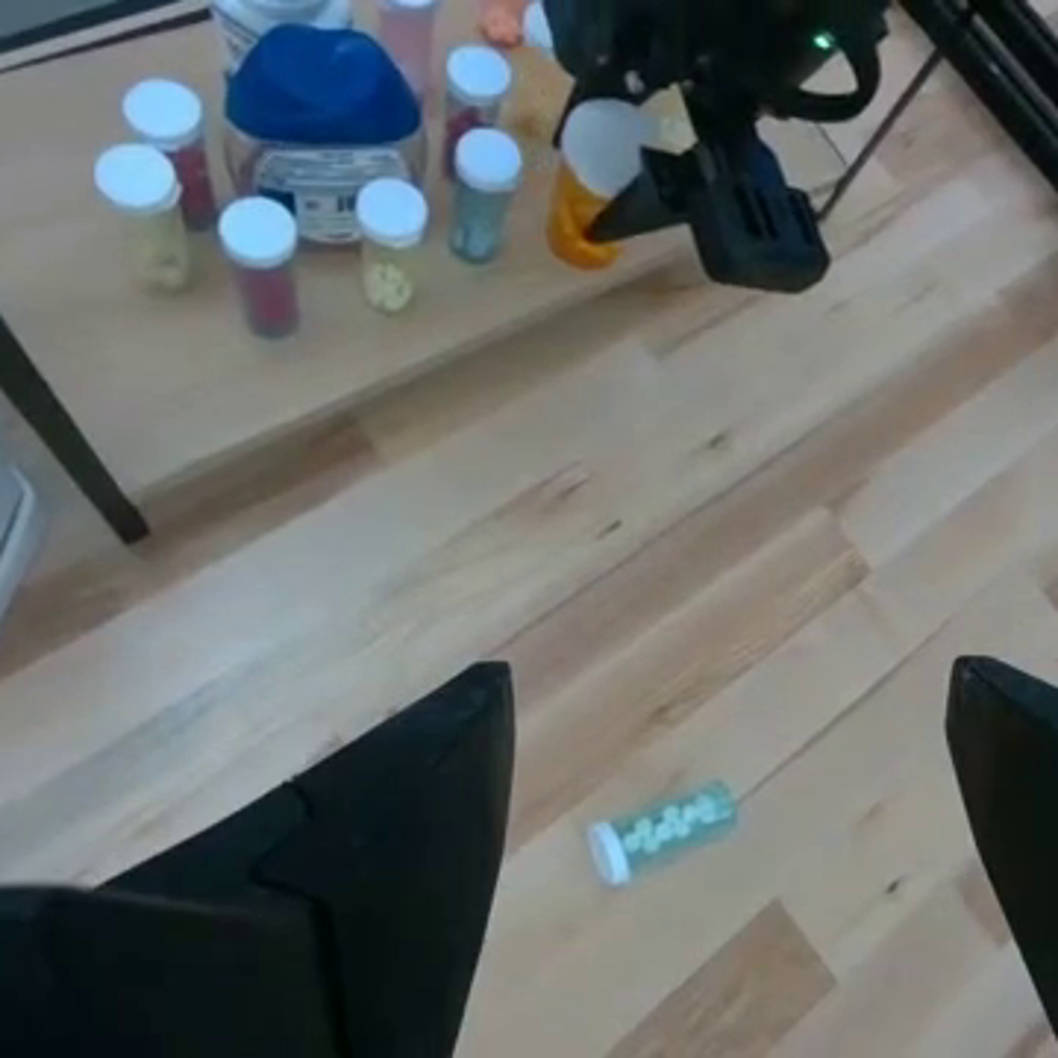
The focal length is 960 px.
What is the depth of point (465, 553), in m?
0.441
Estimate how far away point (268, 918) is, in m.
0.054
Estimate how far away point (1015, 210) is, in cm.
61.5
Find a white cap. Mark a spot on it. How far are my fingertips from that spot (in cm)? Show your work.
Where the fingertips would meet: at (732, 705), depth ≈ 11.0 cm
White cap: at (254, 224), depth ≈ 34.7 cm
Forward = object depth − fingertip depth = 34.7 − 11.0 = 23.7 cm
Right of the fingertips ≈ -15.3 cm
Down from the fingertips ≈ -13.4 cm
Straight-line distance = √(forward² + right² + down²) = √(23.7² + (-15.3)² + (-13.4)²) = 31.2 cm
